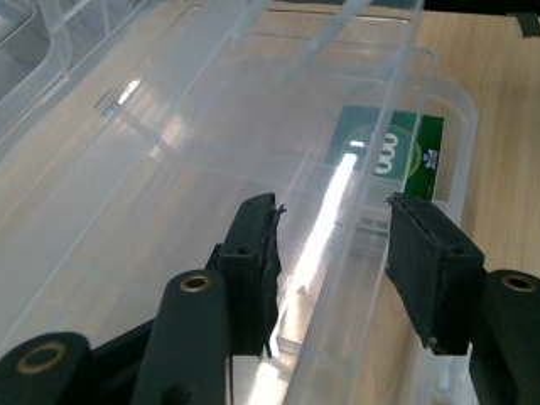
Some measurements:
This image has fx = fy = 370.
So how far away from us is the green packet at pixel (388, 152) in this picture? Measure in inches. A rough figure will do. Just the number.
10
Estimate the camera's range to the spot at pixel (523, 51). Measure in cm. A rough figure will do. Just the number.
37
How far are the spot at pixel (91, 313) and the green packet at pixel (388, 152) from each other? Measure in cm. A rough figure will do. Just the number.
27
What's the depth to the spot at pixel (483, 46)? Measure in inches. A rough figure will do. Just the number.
15
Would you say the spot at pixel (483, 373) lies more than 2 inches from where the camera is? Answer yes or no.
Yes.
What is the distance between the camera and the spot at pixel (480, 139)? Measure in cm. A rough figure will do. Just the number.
33
